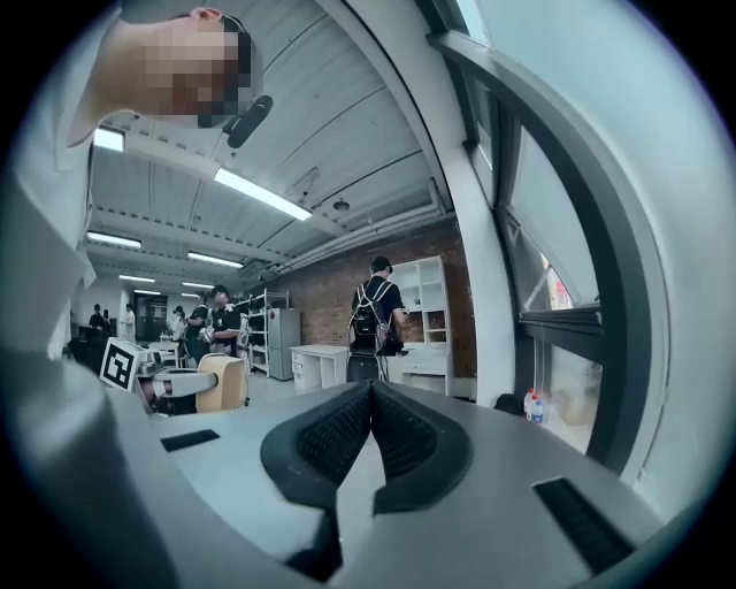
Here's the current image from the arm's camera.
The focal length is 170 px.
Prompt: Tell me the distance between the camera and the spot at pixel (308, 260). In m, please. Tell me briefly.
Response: Depth: 3.54 metres.

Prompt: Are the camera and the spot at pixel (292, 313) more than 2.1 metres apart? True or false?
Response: True

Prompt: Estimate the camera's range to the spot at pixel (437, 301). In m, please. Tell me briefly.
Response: Approximately 2.05 metres.

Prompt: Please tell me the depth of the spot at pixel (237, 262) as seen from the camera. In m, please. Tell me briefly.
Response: Roughly 3.34 metres from the viewpoint.

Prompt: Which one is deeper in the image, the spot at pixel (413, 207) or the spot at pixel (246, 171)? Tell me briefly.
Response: I think the spot at pixel (413, 207).

